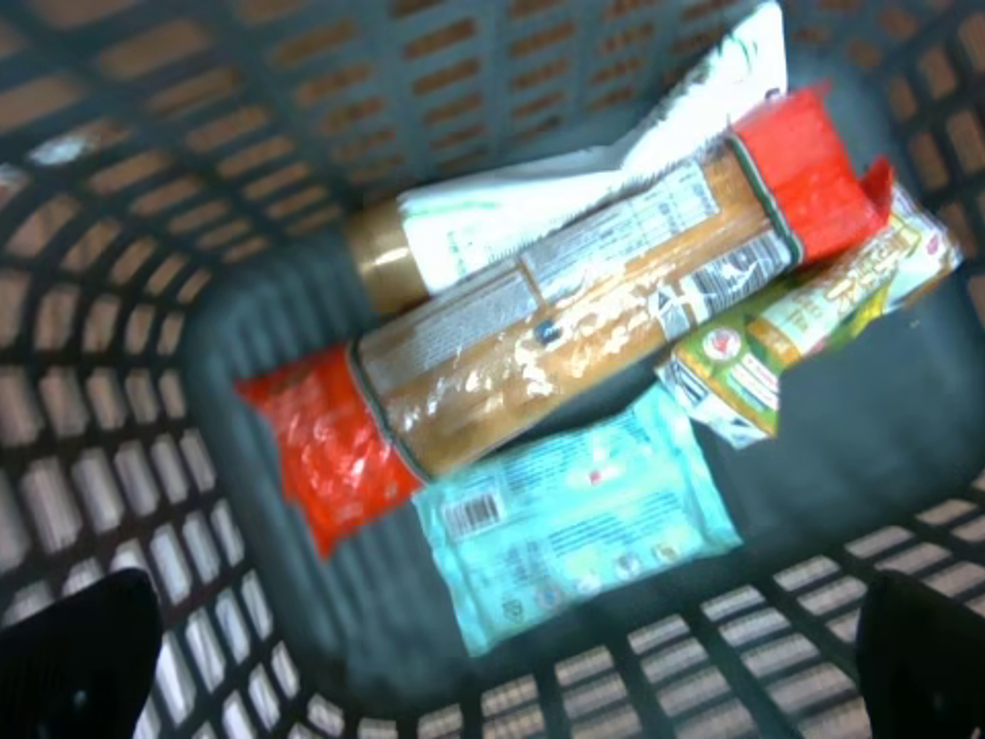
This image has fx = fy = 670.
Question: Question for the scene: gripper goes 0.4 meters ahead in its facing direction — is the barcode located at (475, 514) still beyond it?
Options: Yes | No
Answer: No

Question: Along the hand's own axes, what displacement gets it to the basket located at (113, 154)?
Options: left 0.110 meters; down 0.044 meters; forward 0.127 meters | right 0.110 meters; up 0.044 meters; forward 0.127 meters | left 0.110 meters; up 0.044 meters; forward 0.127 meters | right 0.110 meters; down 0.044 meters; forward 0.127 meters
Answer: left 0.110 meters; up 0.044 meters; forward 0.127 meters

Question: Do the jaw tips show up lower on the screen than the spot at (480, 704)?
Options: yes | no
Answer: no

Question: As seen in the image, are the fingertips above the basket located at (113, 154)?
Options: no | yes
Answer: no

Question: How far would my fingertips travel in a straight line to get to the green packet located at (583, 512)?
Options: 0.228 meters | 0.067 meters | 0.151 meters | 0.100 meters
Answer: 0.228 meters

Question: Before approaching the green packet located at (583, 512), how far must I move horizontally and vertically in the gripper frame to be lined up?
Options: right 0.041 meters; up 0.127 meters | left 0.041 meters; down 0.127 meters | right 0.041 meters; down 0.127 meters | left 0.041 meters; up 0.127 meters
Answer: right 0.041 meters; down 0.127 meters

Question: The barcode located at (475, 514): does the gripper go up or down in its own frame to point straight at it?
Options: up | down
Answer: down

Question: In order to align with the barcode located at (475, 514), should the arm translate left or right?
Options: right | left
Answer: left

